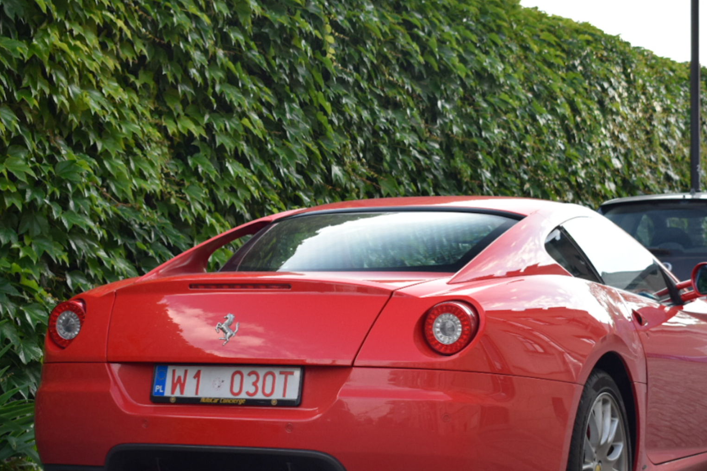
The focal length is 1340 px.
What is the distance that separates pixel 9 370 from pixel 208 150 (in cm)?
204

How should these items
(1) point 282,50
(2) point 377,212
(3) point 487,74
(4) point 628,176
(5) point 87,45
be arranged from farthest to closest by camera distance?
(4) point 628,176 > (3) point 487,74 > (1) point 282,50 > (5) point 87,45 > (2) point 377,212

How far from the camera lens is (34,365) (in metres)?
6.54

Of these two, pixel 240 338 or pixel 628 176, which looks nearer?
pixel 240 338

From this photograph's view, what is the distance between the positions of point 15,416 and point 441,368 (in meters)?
2.73

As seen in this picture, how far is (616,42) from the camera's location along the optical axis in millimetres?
15906

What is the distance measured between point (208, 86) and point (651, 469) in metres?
3.80

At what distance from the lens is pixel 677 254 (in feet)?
29.1

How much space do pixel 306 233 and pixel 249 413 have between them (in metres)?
1.18

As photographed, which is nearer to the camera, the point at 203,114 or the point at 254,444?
the point at 254,444

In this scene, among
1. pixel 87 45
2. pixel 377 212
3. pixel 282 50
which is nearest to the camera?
pixel 377 212

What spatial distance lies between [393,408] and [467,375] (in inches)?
10.1

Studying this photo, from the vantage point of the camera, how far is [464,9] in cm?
1165

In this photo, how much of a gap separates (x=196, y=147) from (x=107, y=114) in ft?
3.50

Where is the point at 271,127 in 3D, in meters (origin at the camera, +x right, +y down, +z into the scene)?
(-0.53, -0.70, 8.72)

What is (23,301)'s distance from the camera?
6.45m

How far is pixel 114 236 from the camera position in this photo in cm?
715

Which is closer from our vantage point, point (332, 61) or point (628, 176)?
point (332, 61)

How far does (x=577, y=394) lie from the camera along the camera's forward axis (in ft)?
14.8

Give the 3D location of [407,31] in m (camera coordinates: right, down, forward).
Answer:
(0.43, -1.60, 10.62)

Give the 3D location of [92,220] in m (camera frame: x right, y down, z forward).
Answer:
(-1.33, -0.07, 6.88)

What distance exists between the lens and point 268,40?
343 inches

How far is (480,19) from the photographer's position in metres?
12.1
